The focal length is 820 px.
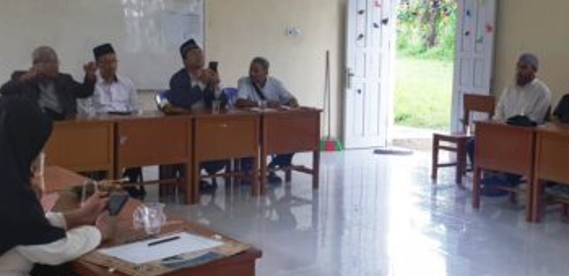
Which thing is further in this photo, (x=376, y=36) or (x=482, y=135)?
(x=376, y=36)

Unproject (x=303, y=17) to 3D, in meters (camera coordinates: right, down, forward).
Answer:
(0.22, -1.40, 9.49)

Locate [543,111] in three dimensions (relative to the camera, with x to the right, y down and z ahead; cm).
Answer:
(227, -24, 699)

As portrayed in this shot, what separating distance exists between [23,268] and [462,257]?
3.34 meters

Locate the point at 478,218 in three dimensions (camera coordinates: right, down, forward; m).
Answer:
(1.48, 0.61, 6.12)

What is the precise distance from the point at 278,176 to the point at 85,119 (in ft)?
7.49

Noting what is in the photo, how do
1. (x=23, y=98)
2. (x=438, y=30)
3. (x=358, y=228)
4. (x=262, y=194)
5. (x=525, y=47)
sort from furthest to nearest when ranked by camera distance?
(x=438, y=30) > (x=525, y=47) > (x=262, y=194) > (x=358, y=228) > (x=23, y=98)

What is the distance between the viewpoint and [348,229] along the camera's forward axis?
5765 millimetres

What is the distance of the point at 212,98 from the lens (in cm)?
709

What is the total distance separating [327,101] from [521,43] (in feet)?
8.30

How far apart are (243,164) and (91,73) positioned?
1646mm

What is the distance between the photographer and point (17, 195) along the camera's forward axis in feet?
7.12

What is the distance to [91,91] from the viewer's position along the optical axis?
21.7ft

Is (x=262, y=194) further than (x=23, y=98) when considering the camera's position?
Yes

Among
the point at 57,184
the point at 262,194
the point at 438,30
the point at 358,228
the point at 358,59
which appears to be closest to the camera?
the point at 57,184

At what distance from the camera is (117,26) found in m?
8.19

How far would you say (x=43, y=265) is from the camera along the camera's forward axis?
250 centimetres

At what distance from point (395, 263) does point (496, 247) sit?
2.67ft

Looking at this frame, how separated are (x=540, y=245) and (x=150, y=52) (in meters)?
4.65

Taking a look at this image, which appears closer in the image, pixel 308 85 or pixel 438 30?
pixel 308 85

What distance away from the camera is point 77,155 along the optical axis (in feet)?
19.6

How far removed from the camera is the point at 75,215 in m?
2.60

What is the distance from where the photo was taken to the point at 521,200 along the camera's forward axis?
22.3 ft
